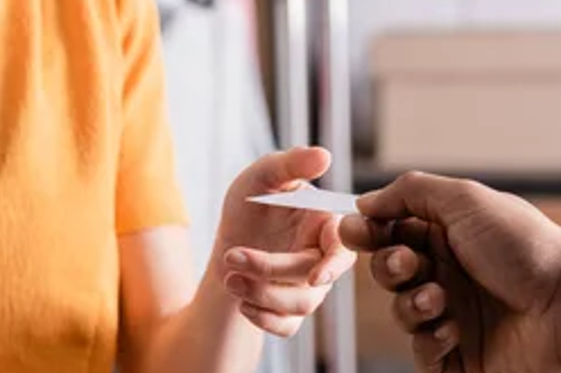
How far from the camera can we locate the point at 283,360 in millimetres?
2241

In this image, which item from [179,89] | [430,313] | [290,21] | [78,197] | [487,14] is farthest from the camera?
[487,14]

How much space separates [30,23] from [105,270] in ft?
0.55

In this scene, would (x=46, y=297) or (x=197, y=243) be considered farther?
(x=197, y=243)

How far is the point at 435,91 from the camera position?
2489 mm

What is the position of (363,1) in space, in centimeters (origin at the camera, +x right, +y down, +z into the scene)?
(13, -29, 285)

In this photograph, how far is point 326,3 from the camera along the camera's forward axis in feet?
7.59

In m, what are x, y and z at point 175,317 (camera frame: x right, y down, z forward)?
(-0.07, 0.08, 1.16)

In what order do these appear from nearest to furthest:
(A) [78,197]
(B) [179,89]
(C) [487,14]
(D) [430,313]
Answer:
(D) [430,313] < (A) [78,197] < (B) [179,89] < (C) [487,14]

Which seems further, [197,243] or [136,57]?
[197,243]

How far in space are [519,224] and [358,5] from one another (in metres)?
1.93

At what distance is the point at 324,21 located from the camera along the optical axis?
2327mm

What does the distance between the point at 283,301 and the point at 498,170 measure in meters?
1.45

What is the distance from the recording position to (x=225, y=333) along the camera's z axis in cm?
113

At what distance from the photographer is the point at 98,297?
112 centimetres

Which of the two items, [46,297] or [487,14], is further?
[487,14]

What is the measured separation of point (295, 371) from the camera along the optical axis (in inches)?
92.2

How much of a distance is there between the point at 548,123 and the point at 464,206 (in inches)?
60.8

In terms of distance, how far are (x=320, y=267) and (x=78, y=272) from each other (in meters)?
0.16

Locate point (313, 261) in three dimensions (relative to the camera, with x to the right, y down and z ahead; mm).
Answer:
(19, 44, 1058)

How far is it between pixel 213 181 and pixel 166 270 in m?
0.70

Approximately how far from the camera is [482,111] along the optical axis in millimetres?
2473

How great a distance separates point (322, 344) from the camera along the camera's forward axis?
2.57m
